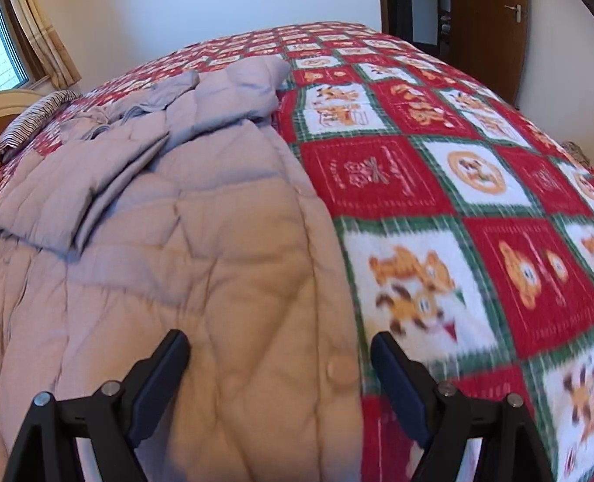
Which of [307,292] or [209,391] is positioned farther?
[307,292]

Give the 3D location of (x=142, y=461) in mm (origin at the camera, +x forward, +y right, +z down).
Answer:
(63, -58, 84)

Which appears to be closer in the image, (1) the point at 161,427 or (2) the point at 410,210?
(1) the point at 161,427

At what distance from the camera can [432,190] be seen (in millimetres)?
167

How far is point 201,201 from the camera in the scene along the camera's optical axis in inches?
5.86

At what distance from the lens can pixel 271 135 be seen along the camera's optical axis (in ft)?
0.62

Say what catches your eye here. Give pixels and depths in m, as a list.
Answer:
- round snap button (340,368): 0.090 m

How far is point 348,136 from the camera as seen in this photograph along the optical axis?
8.57 inches

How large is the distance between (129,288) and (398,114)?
0.27 m

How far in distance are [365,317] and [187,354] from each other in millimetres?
82

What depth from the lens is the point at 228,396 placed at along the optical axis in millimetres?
81

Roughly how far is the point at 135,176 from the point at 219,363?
165 millimetres

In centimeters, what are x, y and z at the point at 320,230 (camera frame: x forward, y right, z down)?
(12.9, 1.1, -0.5)

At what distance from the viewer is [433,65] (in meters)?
0.39

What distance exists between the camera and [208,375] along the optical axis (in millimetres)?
89

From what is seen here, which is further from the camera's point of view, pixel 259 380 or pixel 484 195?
pixel 484 195

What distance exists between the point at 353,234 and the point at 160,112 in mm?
261

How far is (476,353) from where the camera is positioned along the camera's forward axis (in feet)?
0.33
